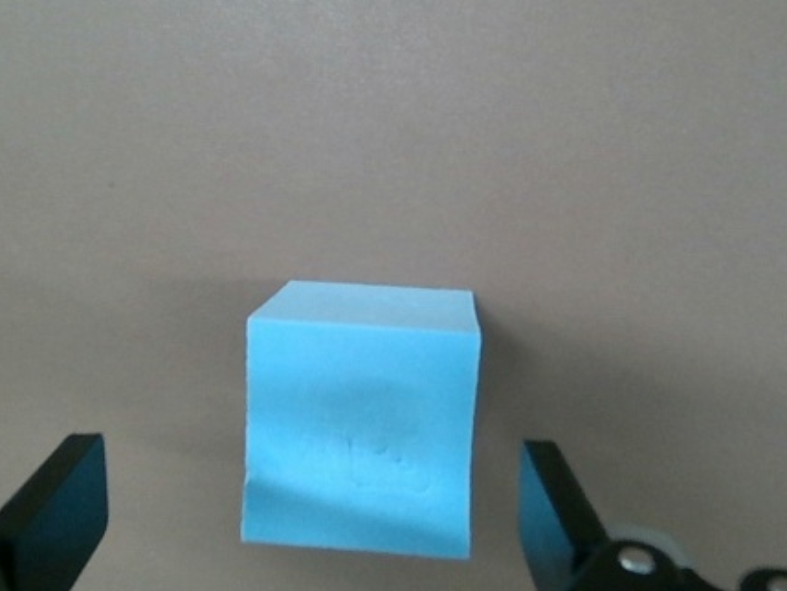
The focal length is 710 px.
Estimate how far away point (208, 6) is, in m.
0.238
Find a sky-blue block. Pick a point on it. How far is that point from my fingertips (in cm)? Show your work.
Where the fingertips would meet: at (319, 454), depth ~ 16.4 cm
Sky-blue block: at (364, 371), depth ~ 17.6 cm
Forward = object depth - fingertip depth = 17.6 - 16.4 = 1.2 cm
Right of the fingertips ~ 1.0 cm
Down from the fingertips ~ -1.6 cm
Straight-line distance = sqrt(forward**2 + right**2 + down**2) = sqrt(1.2**2 + 1.0**2 + (-1.6)**2) = 2.2 cm
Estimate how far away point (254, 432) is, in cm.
17.7
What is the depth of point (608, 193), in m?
0.229
